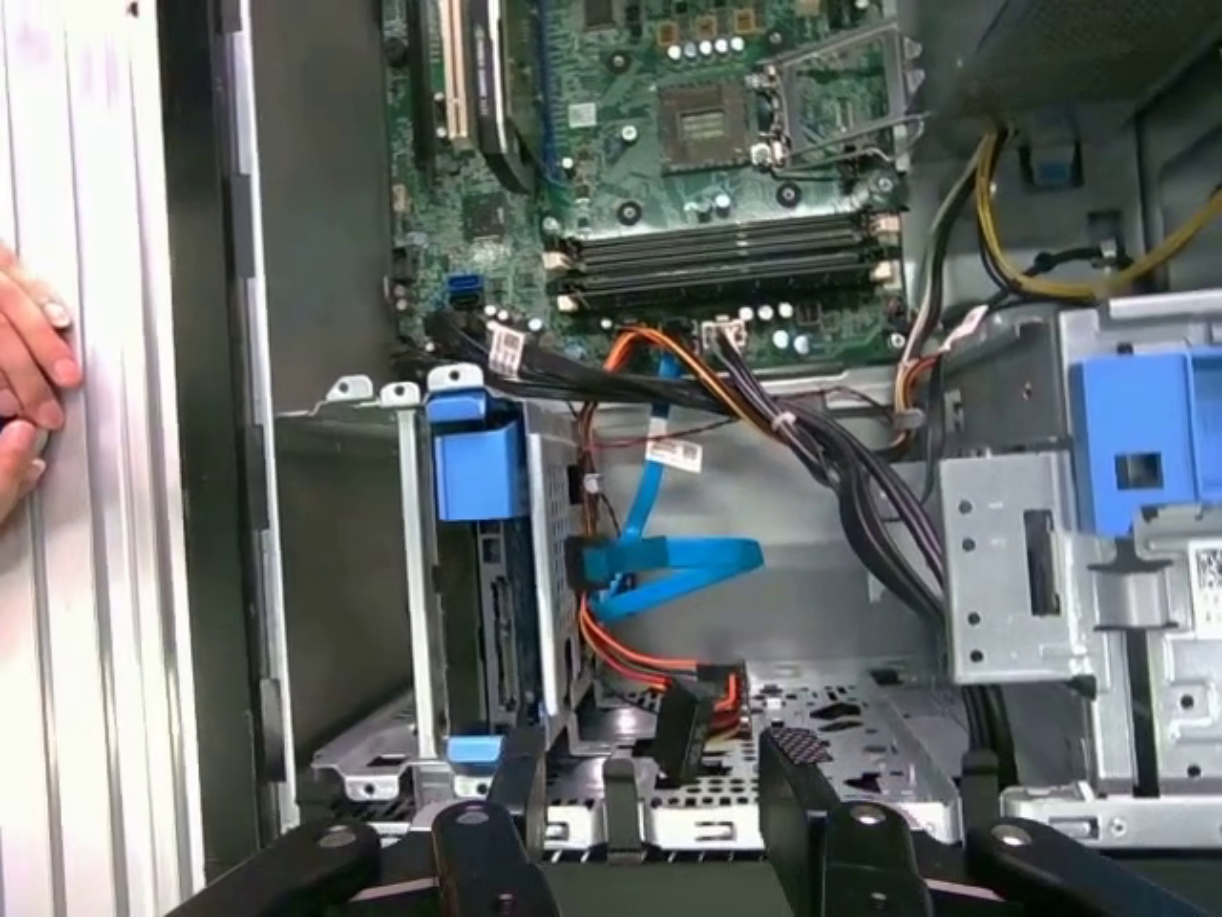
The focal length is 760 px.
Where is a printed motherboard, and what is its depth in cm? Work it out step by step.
Pixel: (680, 167)
Opposite edges: (394, 185), (902, 185)
Apparent size = 902 - 394 = 508 px
Physical size ~ 24.8 cm
Distance from the camera = focal length * physical size / apparent size = 760 * 24.8 / 508 = 37.1 cm
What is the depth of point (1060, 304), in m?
0.332
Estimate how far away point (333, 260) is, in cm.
31.1
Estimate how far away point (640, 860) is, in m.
0.208
